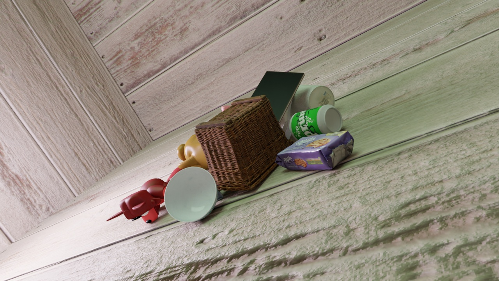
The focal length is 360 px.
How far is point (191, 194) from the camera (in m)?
0.90
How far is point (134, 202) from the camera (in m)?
1.07
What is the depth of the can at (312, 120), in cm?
99.7
